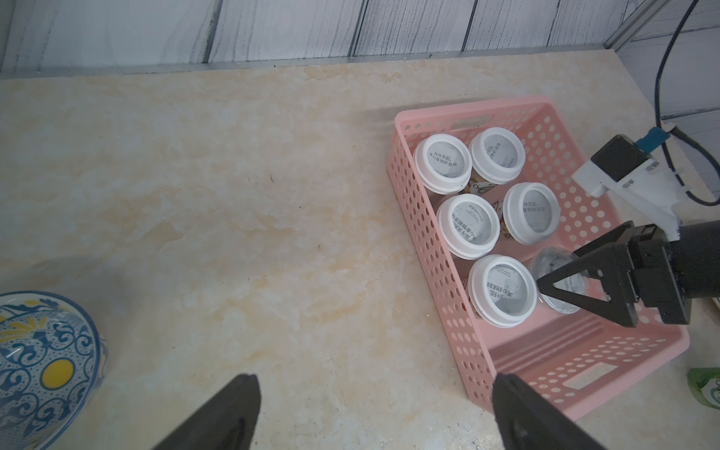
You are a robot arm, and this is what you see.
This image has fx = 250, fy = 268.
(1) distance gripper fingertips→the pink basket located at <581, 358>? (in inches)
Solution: 13.5 in
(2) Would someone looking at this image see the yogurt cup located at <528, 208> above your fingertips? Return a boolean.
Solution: true
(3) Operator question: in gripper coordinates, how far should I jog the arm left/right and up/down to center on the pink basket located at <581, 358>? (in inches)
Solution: 10.2 in to the right, 6.8 in down
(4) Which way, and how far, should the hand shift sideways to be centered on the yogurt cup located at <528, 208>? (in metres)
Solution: 0.190 m to the right
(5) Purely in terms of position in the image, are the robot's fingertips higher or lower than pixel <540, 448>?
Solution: higher
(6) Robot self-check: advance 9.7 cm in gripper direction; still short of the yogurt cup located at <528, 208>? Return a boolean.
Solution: true
